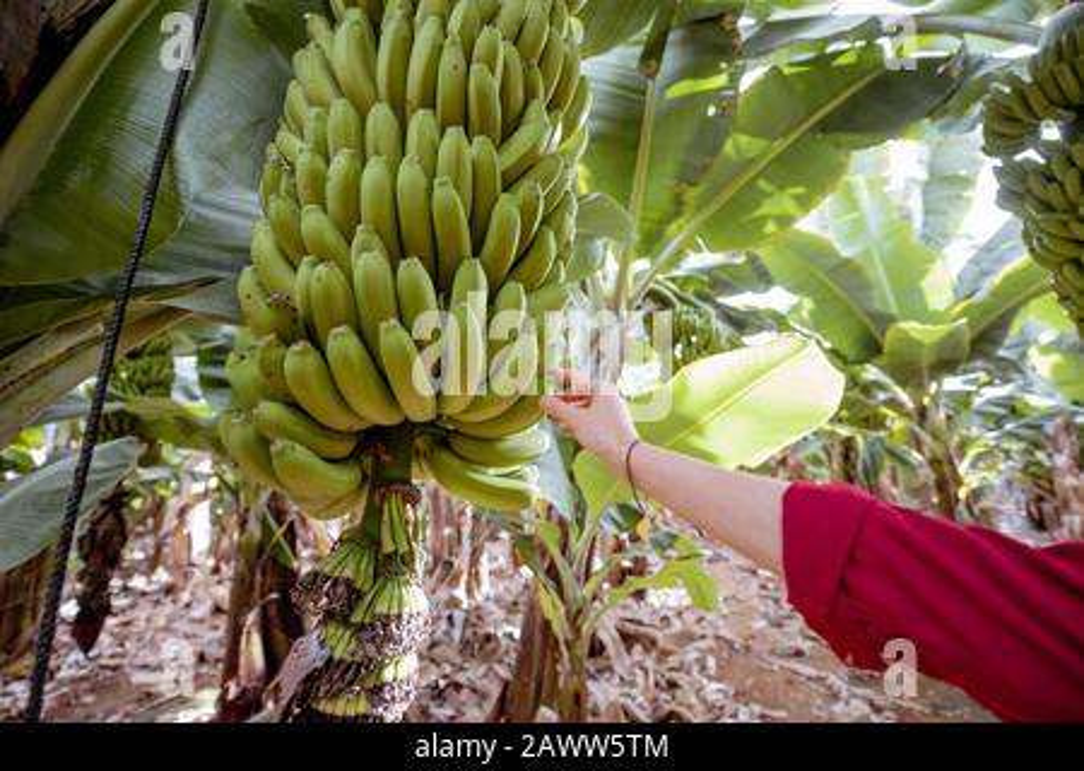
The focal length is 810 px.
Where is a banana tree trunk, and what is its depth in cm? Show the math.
Location: (258, 610)
Opposite edges: (242, 721), (273, 495)
Apparent size = sqrt((273 - 242)**2 + (721 - 495)**2) = 228 px
Physical size ~ 62.1 cm
Depth = focal length * physical size / apparent size = 810 * 62.1 / 228 = 220.6 cm
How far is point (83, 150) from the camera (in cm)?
96.8
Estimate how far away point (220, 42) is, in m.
1.06
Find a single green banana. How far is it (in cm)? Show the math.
Location: (415, 213)
Opposite edges: (410, 155), (425, 268)
Apparent size = sqrt((425 - 410)**2 + (268 - 155)**2) = 114 px
Physical size ~ 10.9 cm
Depth = focal length * physical size / apparent size = 810 * 10.9 / 114 = 77.4 cm
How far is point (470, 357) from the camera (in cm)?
74.9
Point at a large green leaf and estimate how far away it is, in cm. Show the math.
Location: (731, 410)
Opposite edges: (576, 478), (832, 367)
Apparent size = sqrt((832 - 576)**2 + (478 - 367)**2) = 279 px
Physical size ~ 44.6 cm
Depth = focal length * physical size / apparent size = 810 * 44.6 / 279 = 129.5 cm
